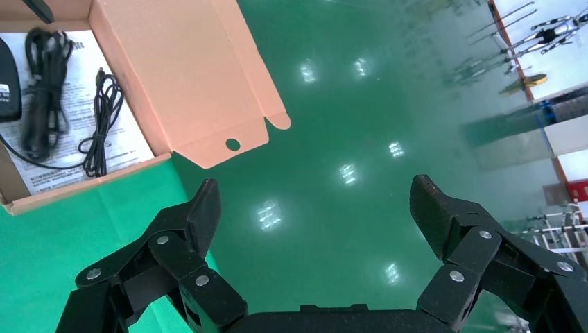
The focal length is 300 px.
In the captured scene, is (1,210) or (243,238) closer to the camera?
(1,210)

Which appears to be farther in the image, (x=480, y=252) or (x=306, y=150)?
(x=306, y=150)

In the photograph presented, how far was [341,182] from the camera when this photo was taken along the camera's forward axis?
759 mm

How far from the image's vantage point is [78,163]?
39.0 cm

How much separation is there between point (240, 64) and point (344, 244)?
45.3 centimetres

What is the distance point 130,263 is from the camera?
0.09 metres

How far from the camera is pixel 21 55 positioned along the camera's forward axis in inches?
14.85

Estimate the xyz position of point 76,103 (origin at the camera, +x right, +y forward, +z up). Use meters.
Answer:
(-0.296, 0.404, 0.089)

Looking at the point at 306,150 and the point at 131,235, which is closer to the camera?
the point at 131,235

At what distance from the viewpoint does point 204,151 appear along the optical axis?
0.46m

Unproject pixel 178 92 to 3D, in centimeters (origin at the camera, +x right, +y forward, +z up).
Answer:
(-17.5, 45.0, 11.5)

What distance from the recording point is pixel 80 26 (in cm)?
42.8

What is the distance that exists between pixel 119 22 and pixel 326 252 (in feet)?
1.80

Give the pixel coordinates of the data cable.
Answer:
(41,97)

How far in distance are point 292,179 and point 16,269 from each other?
442 mm

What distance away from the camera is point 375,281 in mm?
749

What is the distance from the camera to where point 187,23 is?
1.590 ft

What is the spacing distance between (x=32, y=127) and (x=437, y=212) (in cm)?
45.6
